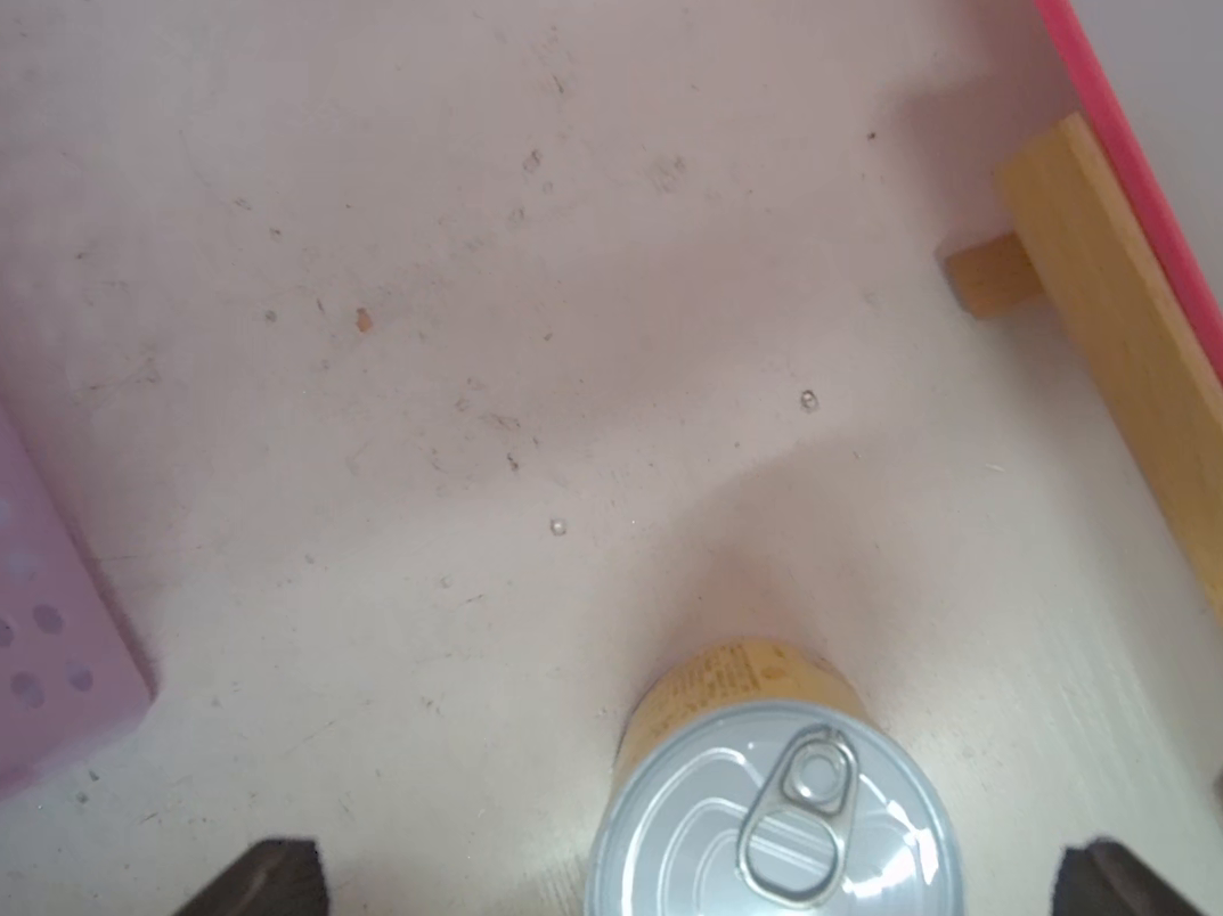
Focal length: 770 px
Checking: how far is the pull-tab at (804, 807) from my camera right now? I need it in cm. 15.6
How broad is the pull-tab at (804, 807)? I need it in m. 0.021
